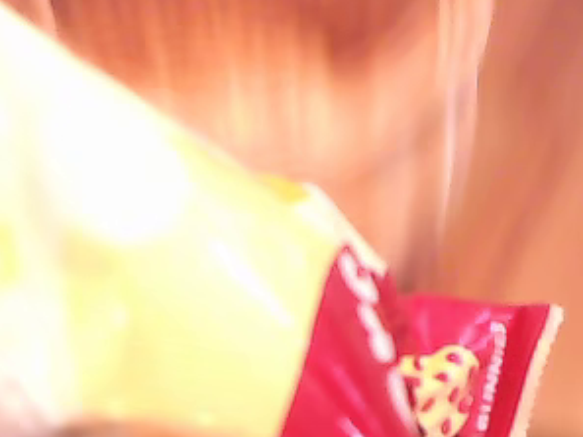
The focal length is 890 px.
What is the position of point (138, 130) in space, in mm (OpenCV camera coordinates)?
(-15, -9, 87)

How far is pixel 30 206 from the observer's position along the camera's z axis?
79 mm

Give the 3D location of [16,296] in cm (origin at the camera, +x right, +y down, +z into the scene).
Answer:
(-2.5, 0.7, 7.8)

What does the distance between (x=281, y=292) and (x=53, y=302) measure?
0.070ft

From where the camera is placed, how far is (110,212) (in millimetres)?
80

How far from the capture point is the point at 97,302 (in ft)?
0.256

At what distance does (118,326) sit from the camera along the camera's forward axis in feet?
0.255

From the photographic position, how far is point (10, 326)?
0.253 feet

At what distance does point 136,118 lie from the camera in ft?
0.288

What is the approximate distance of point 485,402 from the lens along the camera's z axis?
0.116m

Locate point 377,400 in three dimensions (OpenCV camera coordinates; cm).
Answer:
(0.8, 1.8, 8.5)

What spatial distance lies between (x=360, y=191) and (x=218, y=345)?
0.339 m

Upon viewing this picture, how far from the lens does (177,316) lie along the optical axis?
79 millimetres

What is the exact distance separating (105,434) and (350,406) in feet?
0.075

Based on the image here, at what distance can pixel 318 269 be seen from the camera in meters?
0.089

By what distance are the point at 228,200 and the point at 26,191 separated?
0.064ft

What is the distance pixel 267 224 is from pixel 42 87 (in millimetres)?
25
